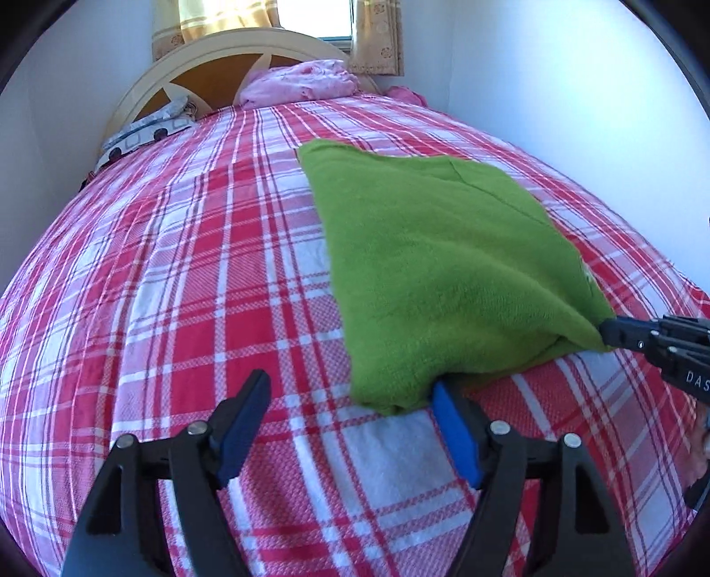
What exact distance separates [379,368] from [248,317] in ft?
0.333

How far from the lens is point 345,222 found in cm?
16.3

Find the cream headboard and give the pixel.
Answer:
(213, 58)

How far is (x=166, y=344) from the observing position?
0.163m

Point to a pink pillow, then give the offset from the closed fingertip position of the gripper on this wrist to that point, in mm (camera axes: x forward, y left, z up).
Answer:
[302,82], offset (793, 200, 1042)

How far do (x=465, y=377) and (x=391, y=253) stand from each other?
0.074m

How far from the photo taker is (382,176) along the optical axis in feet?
0.638

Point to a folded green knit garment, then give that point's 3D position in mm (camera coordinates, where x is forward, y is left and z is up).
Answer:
[444, 266], at (121, -46, 17)

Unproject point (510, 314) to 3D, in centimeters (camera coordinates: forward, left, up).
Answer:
(11.5, -8.0, -0.5)

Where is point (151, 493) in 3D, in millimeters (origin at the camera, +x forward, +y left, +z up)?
(50, 58, -56)

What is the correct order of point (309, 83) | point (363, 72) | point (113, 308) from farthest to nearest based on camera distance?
1. point (363, 72)
2. point (309, 83)
3. point (113, 308)

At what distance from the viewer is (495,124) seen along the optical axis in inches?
51.01

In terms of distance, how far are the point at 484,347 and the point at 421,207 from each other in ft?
0.314

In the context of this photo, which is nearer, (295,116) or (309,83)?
(295,116)

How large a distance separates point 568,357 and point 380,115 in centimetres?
73.3

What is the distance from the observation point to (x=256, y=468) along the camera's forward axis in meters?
0.110

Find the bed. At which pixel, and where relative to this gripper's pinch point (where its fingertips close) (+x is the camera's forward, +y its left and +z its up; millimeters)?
(178, 289), offset (70, 144, 48)

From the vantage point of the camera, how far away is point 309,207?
0.266m

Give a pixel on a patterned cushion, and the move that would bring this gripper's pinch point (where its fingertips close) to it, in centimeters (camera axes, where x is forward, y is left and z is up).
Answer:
(147, 131), offset (73.0, 98.1, 88.4)

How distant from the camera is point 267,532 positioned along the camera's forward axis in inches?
3.44

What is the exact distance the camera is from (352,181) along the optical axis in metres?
0.190

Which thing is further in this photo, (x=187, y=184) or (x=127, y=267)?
(x=187, y=184)
